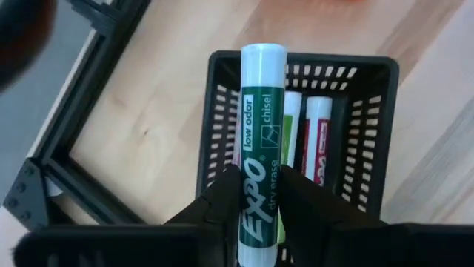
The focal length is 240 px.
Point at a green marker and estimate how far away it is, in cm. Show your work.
Pixel: (264, 55)
Edges: (241, 154), (280, 155)
Size in pixels = √((280 - 241)² + (155 - 154)²) = 39 px
Physical size ≈ 1.5 cm
Distance from the camera = focal length · physical size / size in pixels = 240 · 1.5 / 39 = 9.2 cm
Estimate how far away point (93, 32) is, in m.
0.218
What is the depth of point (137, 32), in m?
0.231
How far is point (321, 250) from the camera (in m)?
0.063
